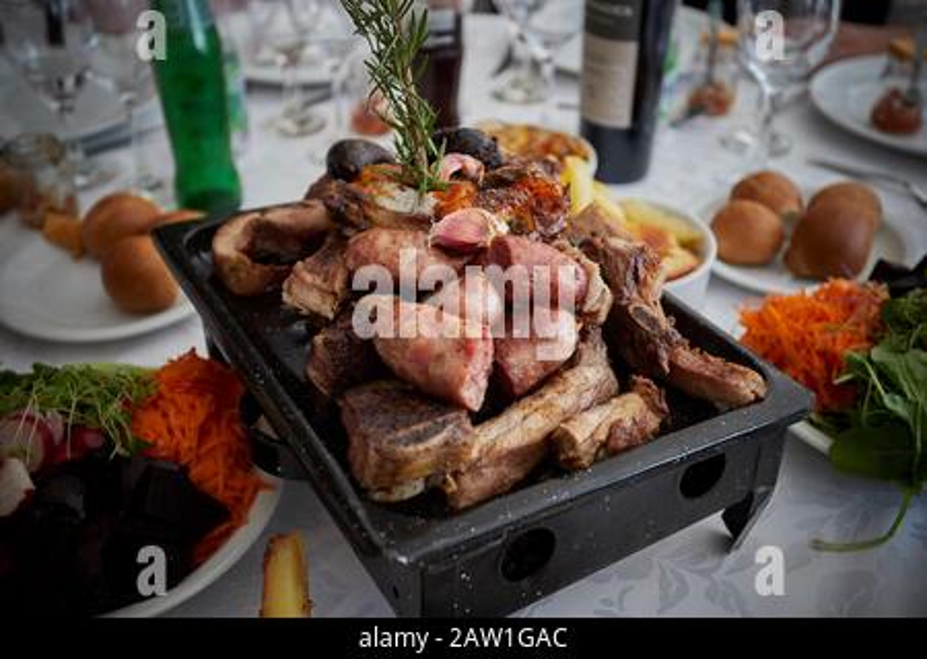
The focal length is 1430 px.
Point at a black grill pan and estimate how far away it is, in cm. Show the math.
Position in the image: (520, 517)
Opposite edges: (211, 344), (748, 524)
Span in pixels = sqrt((748 - 211)^2 + (524 - 344)^2) = 566 px
Real span: about 33.5 cm
Distance from the camera = focal length * real span / span in pixels = 1430 * 33.5 / 566 = 84.6 cm
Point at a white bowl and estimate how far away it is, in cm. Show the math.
Position in the image: (707, 256)
Opposite edges: (678, 209), (701, 305)
Span in pixels = sqrt((701 - 678)^2 + (305 - 209)^2) = 99 px
Real span: about 7.9 cm
Distance from the camera = focal length * real span / span in pixels = 1430 * 7.9 / 99 = 114.1 cm
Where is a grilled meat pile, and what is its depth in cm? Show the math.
Position in the image: (472, 322)
Opposite edges: (221, 227), (744, 404)
Span in pixels = sqrt((744 - 221)^2 + (404 - 227)^2) = 552 px
Real span: about 32.7 cm
Distance from the camera = focal length * real span / span in pixels = 1430 * 32.7 / 552 = 84.7 cm
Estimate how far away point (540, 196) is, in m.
0.90
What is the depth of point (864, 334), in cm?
104.7
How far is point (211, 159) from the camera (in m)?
1.31
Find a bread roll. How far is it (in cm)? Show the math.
Position in the image: (831, 241)
Opposite edges: (785, 264), (872, 223)
Span in pixels = sqrt((872 - 785)^2 + (264 - 223)^2) = 96 px
Real span: about 8.0 cm
Distance from the camera = focal length * real span / span in pixels = 1430 * 8.0 / 96 = 119.2 cm
